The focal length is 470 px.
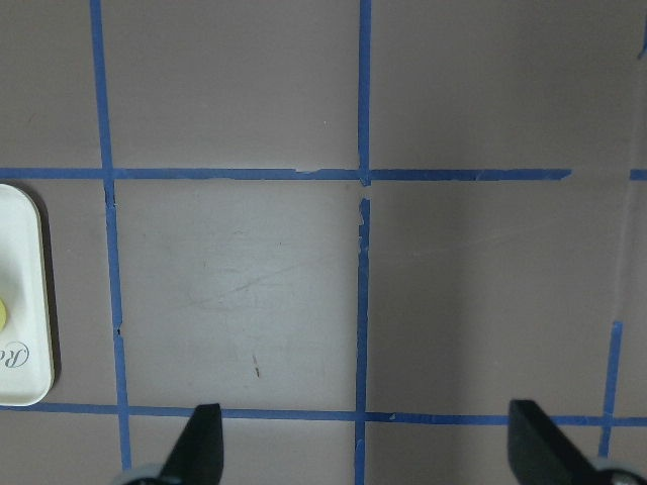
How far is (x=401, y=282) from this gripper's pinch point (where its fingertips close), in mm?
291

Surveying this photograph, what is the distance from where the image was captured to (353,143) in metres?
0.426

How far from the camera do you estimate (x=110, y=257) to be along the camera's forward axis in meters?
0.453

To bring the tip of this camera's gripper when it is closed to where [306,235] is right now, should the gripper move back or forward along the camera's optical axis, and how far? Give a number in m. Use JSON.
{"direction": "forward", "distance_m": 0.281}

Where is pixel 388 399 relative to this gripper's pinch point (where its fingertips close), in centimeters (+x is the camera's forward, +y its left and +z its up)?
(30.5, -4.9, -9.9)

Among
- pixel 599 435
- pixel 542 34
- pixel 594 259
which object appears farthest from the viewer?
pixel 599 435

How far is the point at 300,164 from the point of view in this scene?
43.1 centimetres

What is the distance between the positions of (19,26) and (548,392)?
0.604m

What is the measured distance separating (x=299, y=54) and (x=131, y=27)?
0.152 meters

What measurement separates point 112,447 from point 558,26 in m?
0.589

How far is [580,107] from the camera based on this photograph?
412 millimetres

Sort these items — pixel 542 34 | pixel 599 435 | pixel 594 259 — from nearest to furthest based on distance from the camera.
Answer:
pixel 542 34 < pixel 594 259 < pixel 599 435

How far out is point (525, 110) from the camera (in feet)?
1.361

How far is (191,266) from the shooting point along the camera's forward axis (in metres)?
0.451

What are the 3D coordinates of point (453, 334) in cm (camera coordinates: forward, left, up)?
(45.2, -12.1, -9.0)

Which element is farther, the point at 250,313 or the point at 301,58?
the point at 250,313

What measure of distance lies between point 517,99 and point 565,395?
0.288 metres

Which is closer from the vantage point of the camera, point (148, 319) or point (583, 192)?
point (583, 192)

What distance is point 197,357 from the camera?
46.7 cm

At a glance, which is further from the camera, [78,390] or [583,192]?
[78,390]

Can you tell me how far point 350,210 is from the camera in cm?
43.6

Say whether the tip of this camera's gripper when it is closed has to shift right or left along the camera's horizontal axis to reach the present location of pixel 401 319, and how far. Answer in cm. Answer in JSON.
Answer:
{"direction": "right", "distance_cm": 5.9}

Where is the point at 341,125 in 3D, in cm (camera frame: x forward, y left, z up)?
(42.4, -1.2, 10.5)

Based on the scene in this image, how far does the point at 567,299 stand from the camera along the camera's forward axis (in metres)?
0.441

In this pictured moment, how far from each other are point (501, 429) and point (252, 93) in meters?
0.405

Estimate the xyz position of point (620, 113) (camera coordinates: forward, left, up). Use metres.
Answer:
(0.412, -0.258, 0.113)

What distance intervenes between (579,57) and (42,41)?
1.570ft
